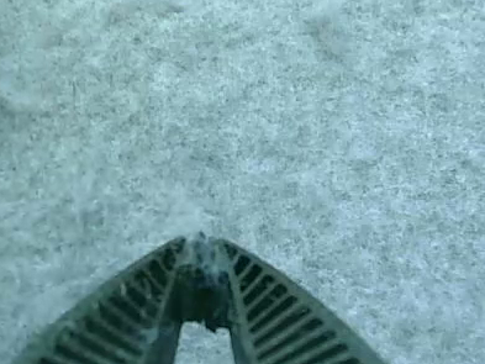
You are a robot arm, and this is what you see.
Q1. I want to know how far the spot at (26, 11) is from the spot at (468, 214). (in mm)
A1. 161 mm.

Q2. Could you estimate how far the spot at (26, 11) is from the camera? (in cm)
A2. 18.8 cm.

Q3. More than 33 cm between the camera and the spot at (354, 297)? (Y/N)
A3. N.

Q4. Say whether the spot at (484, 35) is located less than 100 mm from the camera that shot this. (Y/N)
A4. N.

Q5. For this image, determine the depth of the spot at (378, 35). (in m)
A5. 0.198 m.

